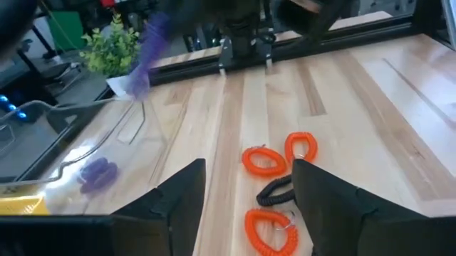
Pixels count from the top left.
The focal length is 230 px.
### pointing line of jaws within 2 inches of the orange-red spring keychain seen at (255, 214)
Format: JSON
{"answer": false}

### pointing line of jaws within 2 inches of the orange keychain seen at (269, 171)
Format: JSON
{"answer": false}

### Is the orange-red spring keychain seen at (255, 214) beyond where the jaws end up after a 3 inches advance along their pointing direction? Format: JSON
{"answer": true}

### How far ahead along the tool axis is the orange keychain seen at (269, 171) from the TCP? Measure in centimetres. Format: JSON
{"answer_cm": 15.6}

